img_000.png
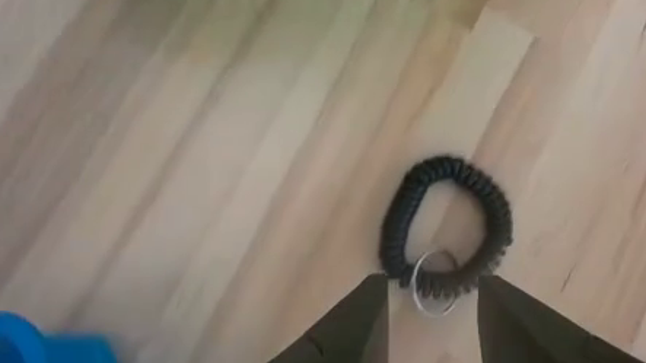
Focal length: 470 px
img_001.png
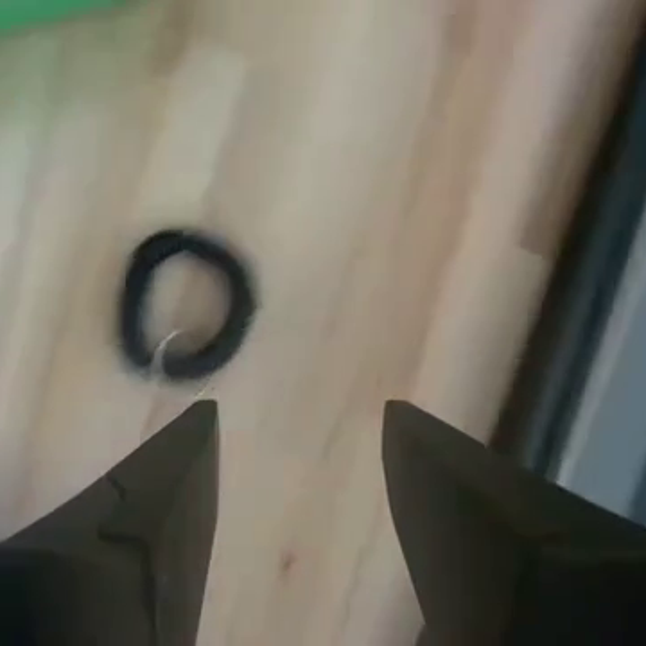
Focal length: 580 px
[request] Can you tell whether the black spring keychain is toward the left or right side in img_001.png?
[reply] left
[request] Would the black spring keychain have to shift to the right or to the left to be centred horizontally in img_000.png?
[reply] left
